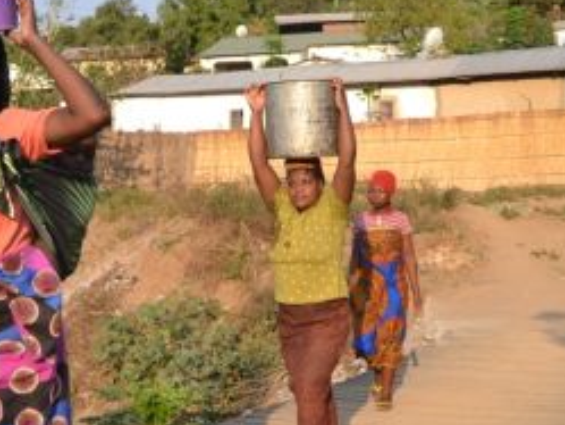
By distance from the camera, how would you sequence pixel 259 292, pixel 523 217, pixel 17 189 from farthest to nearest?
1. pixel 523 217
2. pixel 259 292
3. pixel 17 189

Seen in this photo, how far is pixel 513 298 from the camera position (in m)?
12.3

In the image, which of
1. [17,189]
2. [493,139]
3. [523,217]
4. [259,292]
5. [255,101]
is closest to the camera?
[17,189]

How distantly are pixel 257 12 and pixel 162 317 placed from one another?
129ft

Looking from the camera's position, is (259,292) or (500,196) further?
(500,196)

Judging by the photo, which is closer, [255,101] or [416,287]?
[255,101]

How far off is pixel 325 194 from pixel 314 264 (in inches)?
14.1

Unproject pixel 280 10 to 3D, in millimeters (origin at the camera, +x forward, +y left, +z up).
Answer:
(57782, 157, 9988)

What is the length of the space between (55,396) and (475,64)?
23.5m

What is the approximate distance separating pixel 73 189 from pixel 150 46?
37.5 m

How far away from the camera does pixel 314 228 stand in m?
5.33

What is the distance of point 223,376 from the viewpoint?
882 centimetres

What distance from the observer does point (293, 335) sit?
5.38m

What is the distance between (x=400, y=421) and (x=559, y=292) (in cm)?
642

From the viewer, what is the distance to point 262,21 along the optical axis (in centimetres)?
4711

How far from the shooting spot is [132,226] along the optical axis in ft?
59.7

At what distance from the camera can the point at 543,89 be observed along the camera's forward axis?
24866 mm

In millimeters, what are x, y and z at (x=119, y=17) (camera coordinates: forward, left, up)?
(45911, 6527, 7769)

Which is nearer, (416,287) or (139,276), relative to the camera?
(416,287)

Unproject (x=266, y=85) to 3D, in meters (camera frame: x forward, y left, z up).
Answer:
(5.56, 0.08, 0.61)

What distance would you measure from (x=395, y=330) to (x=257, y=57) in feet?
105

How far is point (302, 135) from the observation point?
534 cm

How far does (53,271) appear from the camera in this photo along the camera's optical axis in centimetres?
316
